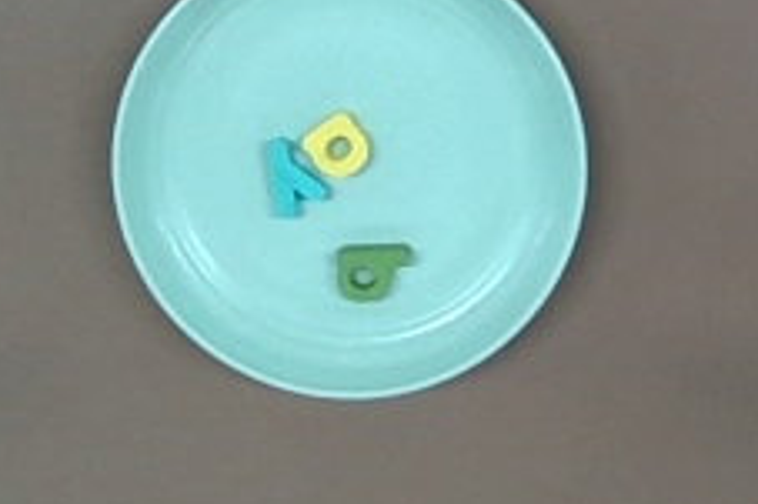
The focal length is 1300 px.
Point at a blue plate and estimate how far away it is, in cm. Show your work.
Position in the image: (248, 211)
Edges: (115, 166), (586, 166)
Apparent span = 586 − 115 = 471 px
Physical span ≈ 19.8 cm
Distance = focal length × physical span / apparent span = 1300 × 19.8 / 471 = 54.6 cm
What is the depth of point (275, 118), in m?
0.559
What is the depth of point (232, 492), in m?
0.588
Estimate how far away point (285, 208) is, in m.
0.561
